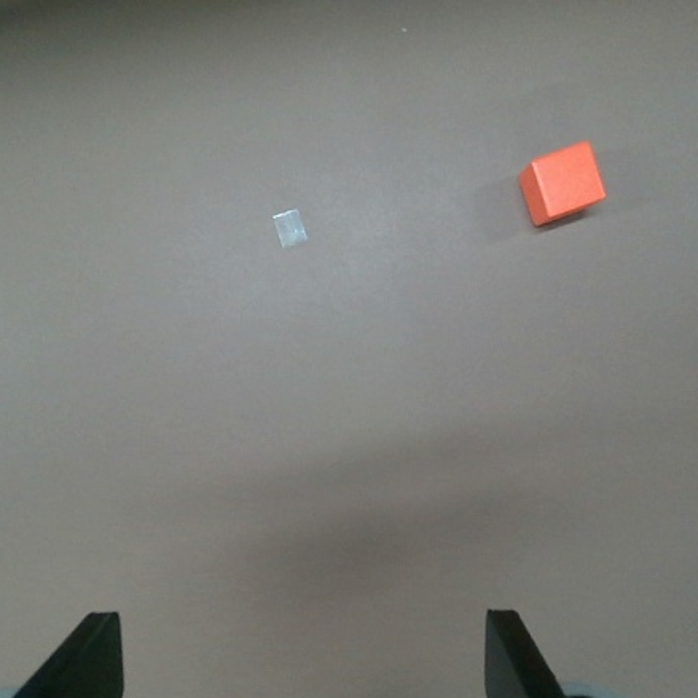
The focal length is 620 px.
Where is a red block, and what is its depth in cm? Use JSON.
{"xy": [560, 184], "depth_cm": 51.3}
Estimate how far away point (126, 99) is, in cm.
55.9
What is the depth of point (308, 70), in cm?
55.2
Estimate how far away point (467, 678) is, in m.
0.60
